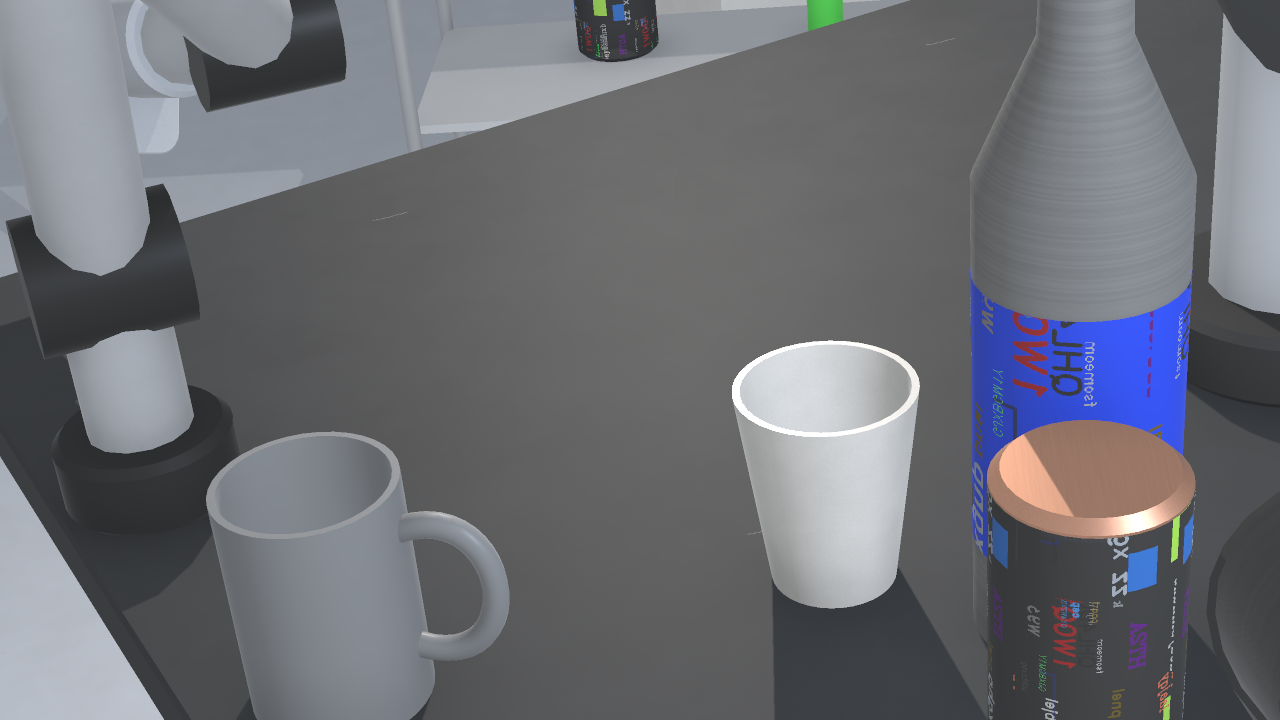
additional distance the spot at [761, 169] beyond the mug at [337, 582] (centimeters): 44
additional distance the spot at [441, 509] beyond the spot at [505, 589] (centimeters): 15
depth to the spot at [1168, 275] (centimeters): 69
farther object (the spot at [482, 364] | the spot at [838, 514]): spot at [482, 364]
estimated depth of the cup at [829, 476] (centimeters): 77
